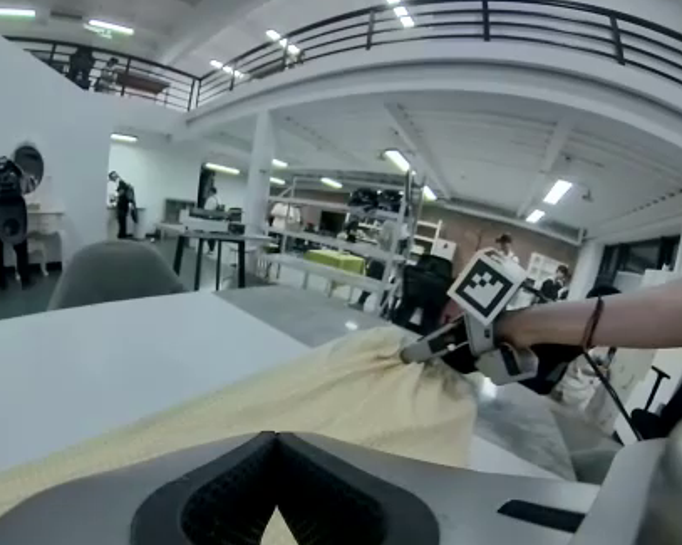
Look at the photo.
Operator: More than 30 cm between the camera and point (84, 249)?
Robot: yep
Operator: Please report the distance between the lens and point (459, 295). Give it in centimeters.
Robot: 32 cm
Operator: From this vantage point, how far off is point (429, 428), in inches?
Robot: 10 in
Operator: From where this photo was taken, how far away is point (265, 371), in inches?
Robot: 11 in
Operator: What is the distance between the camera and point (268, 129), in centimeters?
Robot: 327 cm
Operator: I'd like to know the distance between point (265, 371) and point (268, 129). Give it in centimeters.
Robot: 377 cm
